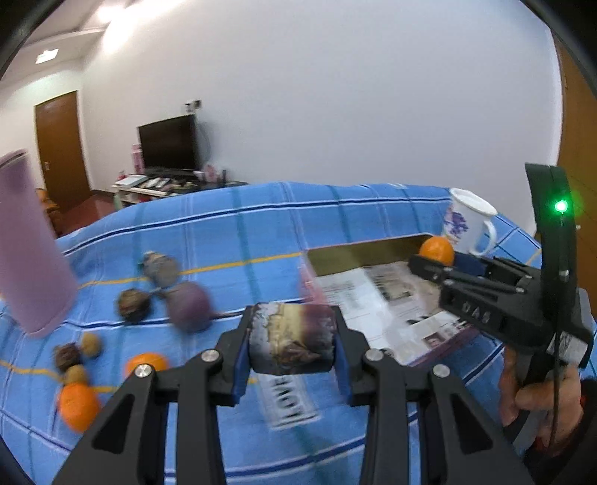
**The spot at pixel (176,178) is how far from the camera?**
1585 mm

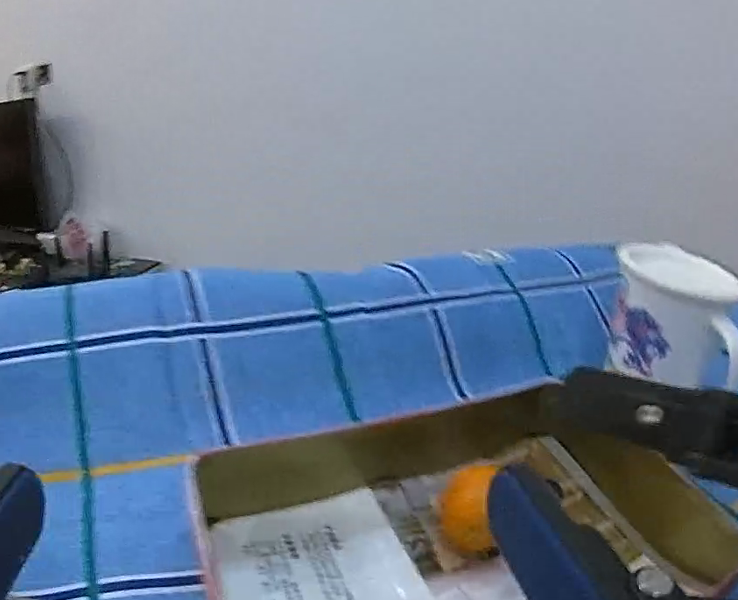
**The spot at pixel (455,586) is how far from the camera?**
202 mm

